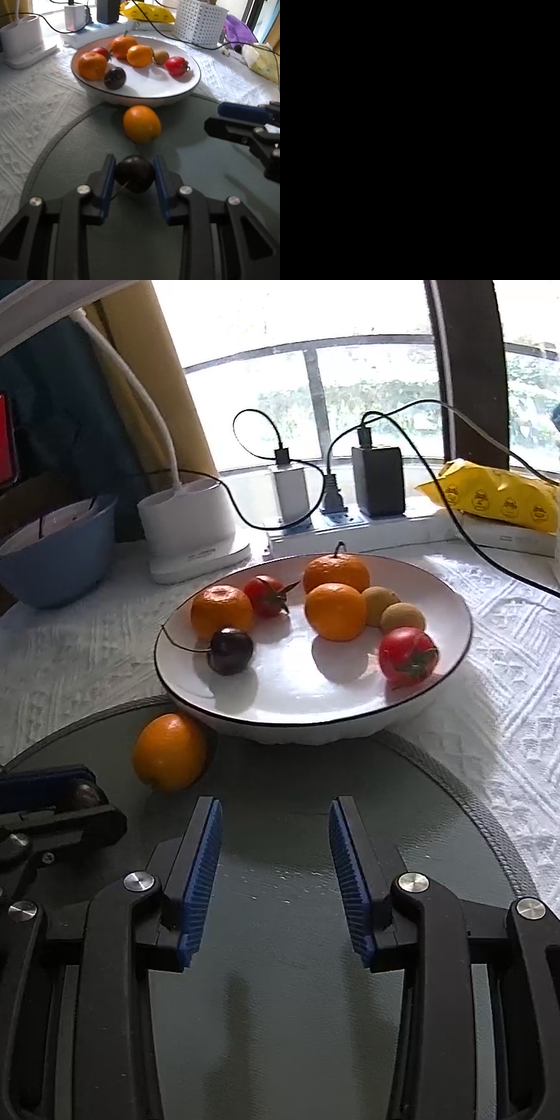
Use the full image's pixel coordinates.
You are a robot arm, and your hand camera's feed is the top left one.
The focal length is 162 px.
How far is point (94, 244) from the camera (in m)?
0.09
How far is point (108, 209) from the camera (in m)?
0.08
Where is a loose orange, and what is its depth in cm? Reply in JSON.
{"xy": [141, 123], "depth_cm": 13.5}
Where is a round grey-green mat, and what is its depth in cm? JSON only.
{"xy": [139, 239], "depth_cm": 9.7}
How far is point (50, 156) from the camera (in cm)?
13.3
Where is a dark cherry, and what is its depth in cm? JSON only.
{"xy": [134, 174], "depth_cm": 10.6}
